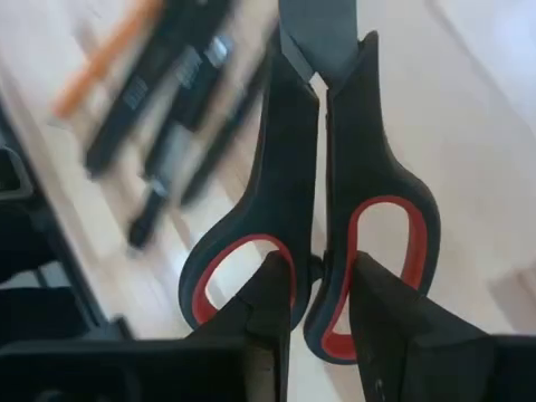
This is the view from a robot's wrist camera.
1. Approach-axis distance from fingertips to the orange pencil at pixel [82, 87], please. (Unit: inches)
6.3 inches
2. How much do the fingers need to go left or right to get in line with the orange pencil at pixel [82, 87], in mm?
left by 145 millimetres
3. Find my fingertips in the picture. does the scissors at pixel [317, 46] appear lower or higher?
higher
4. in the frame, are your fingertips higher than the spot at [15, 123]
no
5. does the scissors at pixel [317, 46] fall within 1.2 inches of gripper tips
no
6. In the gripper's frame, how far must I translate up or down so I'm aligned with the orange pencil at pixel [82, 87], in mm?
up by 43 millimetres
